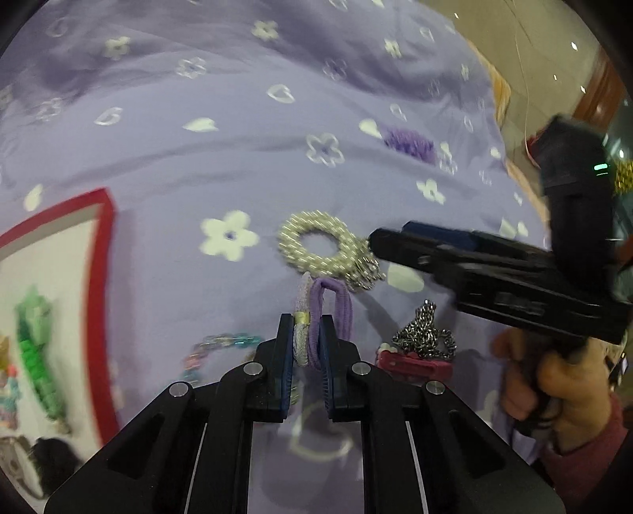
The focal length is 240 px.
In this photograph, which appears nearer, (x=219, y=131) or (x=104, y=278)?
(x=104, y=278)

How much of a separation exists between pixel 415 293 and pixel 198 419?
7.04 inches

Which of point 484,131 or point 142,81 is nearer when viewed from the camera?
point 142,81

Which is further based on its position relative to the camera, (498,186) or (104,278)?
(498,186)

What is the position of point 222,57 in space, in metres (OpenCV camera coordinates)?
(-0.129, -0.314, 0.266)

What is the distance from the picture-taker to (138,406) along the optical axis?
0.324 ft

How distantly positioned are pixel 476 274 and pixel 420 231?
3.62 inches

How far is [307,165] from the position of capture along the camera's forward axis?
0.231 meters

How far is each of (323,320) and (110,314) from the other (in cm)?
14.1

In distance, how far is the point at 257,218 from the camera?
0.187 m

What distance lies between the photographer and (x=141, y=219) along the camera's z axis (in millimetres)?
166

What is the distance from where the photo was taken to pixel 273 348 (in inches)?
3.70

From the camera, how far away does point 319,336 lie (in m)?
0.113

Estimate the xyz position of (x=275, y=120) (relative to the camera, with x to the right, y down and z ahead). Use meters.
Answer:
(-0.037, -0.168, 0.259)

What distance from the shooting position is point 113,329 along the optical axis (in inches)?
4.68

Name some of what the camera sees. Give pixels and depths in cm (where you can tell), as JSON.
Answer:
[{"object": "silver chain", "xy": [425, 336]}, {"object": "pastel chain bracelet", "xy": [220, 342]}, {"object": "red clip", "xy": [412, 362], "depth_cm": 14.6}, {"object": "red-rimmed jewelry box", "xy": [98, 277], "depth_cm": 12.0}, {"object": "purple hair tie", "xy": [340, 312]}, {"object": "pearl ring scrunchie", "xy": [317, 247]}]

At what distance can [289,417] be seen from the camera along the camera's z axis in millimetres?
118

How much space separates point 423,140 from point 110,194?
15.17 inches
